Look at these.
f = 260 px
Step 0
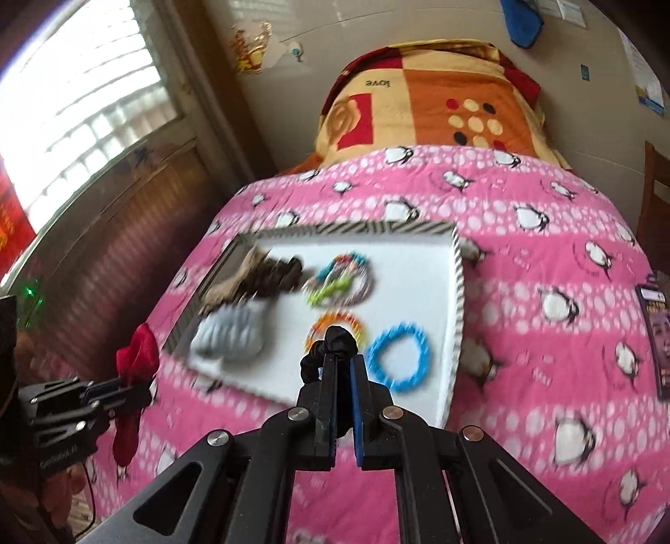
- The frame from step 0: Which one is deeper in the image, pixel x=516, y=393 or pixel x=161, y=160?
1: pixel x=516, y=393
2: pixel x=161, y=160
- 2
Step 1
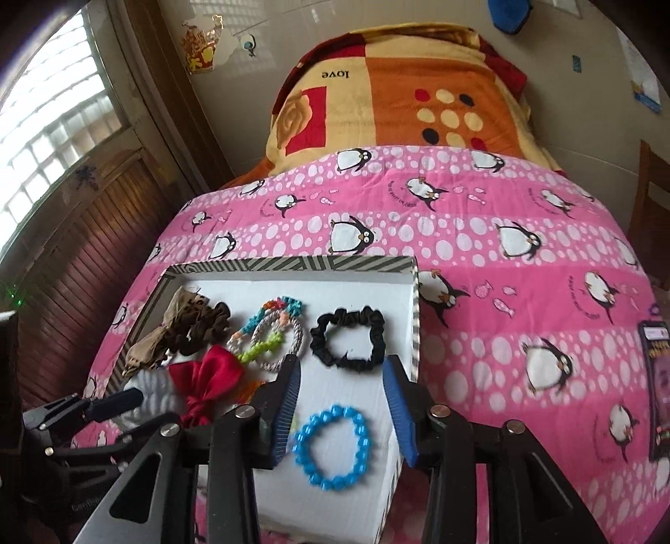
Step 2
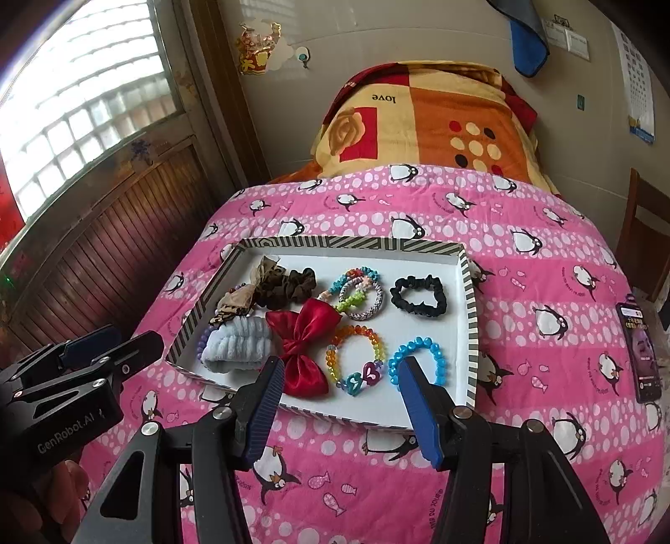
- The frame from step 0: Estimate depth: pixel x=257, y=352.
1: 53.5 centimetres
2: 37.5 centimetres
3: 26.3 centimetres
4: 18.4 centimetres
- 3
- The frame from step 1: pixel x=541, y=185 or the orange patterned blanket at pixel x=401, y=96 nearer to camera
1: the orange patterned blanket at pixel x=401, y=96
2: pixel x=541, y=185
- 2
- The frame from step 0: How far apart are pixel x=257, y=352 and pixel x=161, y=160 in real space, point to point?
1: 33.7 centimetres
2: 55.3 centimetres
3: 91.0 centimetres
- 2
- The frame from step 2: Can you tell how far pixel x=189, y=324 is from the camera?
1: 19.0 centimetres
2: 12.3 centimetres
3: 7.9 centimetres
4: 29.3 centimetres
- 4
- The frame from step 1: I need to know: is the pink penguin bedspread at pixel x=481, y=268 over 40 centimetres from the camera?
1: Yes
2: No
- 2
